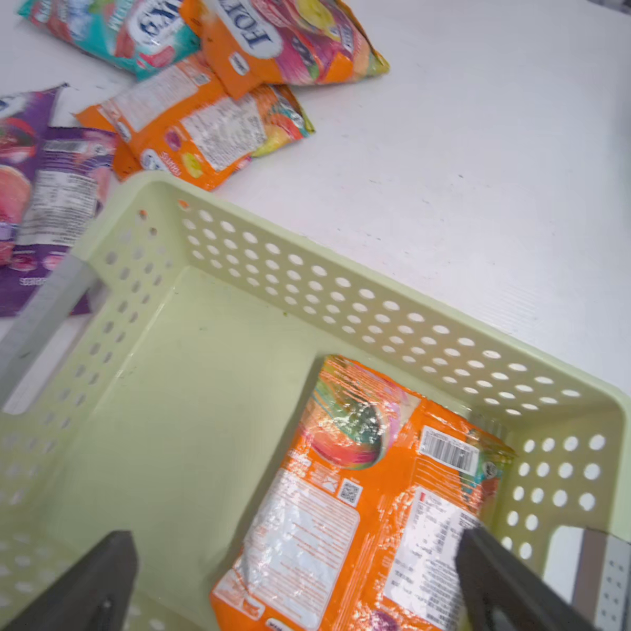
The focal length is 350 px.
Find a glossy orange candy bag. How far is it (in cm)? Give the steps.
Location: (191, 132)
Opposite edges: (114, 167), (272, 86)
Size in pixels = √((272 − 114)² + (167 − 86)²) = 178 px
Physical size ≈ 15.1 cm
Depth = focal length × physical size ÷ size in pixels = 350 × 15.1 ÷ 178 = 29.7 cm
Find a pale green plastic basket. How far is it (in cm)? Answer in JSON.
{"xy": [145, 445], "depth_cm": 23.8}
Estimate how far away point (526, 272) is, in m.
0.298
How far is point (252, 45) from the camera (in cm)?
29.2
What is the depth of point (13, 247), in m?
0.259
